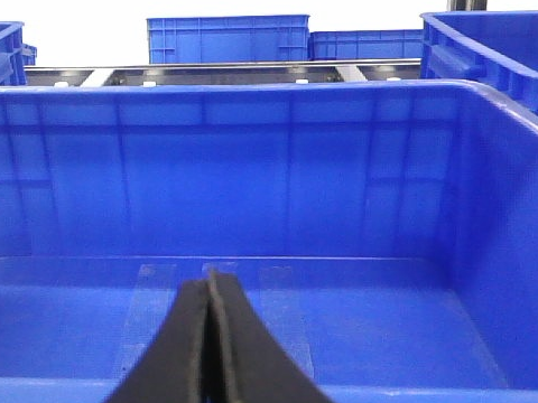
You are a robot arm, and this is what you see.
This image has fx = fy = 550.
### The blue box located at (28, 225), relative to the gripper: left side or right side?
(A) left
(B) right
A

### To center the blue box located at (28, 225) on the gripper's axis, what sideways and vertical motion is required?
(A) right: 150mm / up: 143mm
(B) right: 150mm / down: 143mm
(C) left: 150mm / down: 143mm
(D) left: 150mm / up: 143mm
C

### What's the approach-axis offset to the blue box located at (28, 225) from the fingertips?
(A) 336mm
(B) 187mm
A

